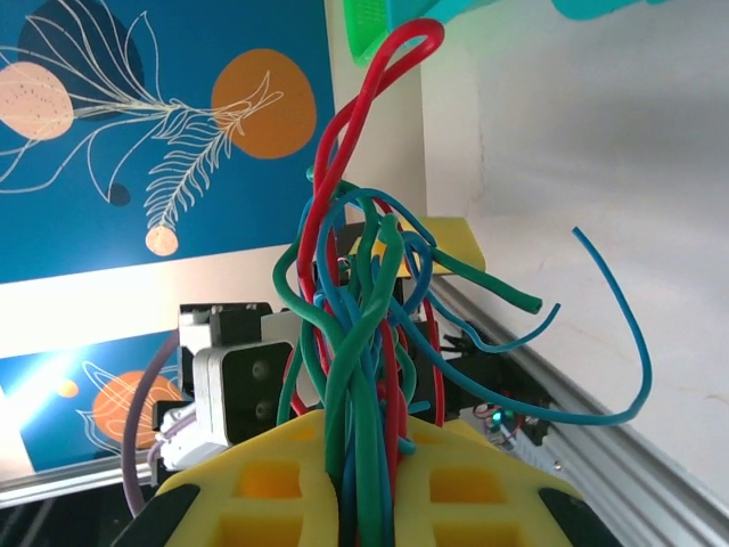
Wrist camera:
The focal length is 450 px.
camera range to point (620,41) (inches):
11.9
range point (553,21) to point (521,425) (inches):
16.2
more distant of point (163,305) / point (107,45):
point (163,305)
